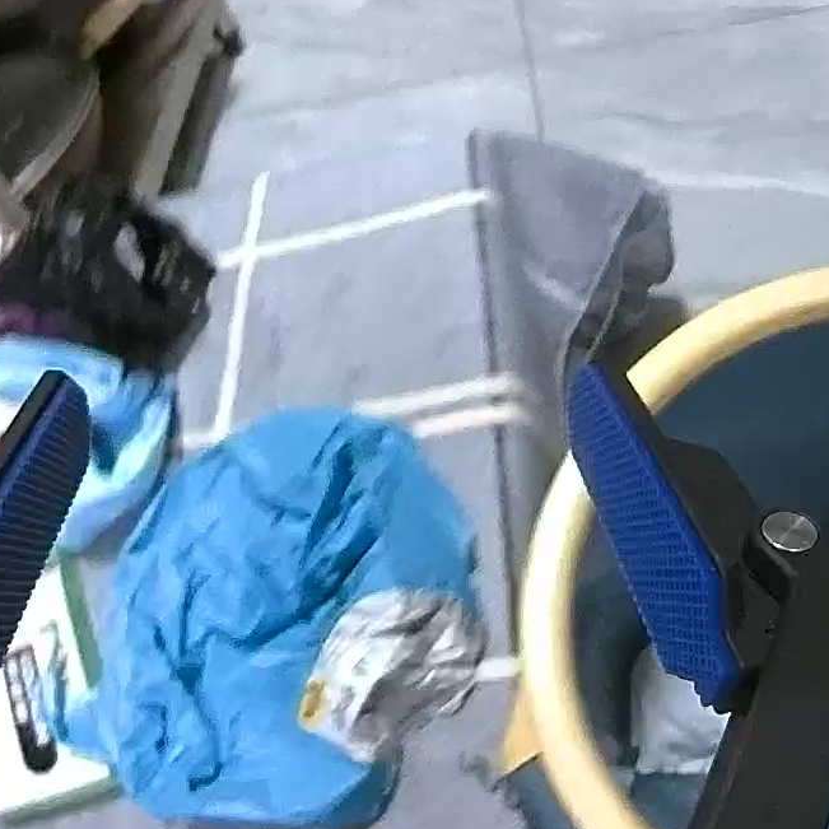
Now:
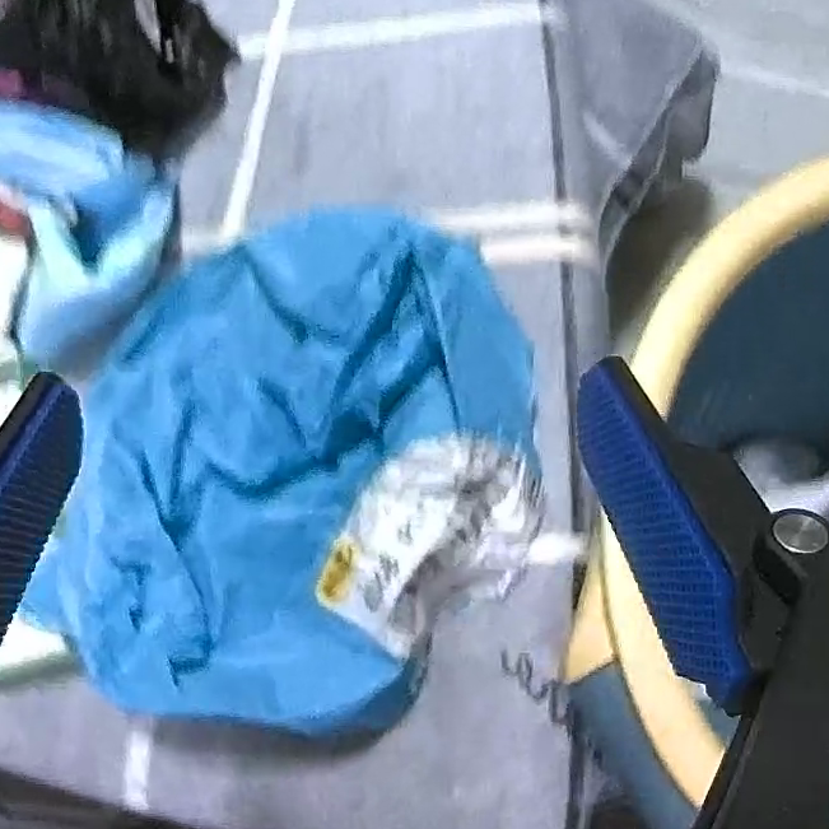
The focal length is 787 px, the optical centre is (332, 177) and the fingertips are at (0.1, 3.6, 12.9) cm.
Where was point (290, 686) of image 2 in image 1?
[281, 791]
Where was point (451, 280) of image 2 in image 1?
[385, 463]
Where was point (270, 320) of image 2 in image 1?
[252, 505]
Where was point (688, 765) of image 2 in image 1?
out of view
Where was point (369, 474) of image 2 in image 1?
[332, 623]
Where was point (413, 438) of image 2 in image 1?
[363, 594]
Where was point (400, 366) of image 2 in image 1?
[348, 537]
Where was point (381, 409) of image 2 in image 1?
[338, 572]
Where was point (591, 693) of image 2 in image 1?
[523, 783]
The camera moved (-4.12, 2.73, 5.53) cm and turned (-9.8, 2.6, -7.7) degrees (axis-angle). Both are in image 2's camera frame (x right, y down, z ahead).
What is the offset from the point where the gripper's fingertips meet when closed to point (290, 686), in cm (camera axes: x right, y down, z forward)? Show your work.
Match in image 1: (281, 791)
Lens distortion: too large to triangulate
Depth by eye ≈ 17.8 cm
Right of the camera ≈ -1.1 cm
Down from the camera ≈ 13.6 cm
Offset = (right, down, depth) − fingertips = (-1.1, 13.6, 17.8) − (0.1, 3.6, 12.9) = (-1.2, 10.0, 4.9) cm
Between the fingers? no
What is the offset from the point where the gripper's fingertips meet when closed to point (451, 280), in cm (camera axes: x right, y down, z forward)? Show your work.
Match in image 1: (385, 463)
Lens distortion: small
Without the rotation = (385, 463) rotated by (9.8, -2.6, 7.7) degrees = (319, 320)
Disparity in x = 319 − 451 = -132 px
Pixels from centre = 319 − 332 = -13 px
Depth = (focal length × move right − pixels from centre × move ahead) / disparity = (787 × (-4.12) − (-13) × 5.53) / (-132) = (-3242.44 − (-71.89)) / (-132) = -3170.55 / (-132) = 24.0 cm
Right of the camera = (x − centre x) × depth / focal length = (451 − 332) × 24.0 / 787 = 3.6 cm
Down from the camera = (y − centre y) × depth / focal length = (280 − 177) × 24.0 / 787 = 3.1 cm
Offset = (right, down, depth) − fingertips = (3.6, 3.1, 24.0) − (0.1, 3.6, 12.9) = (3.5, -0.5, 11.1) cm
Between the fingers? no
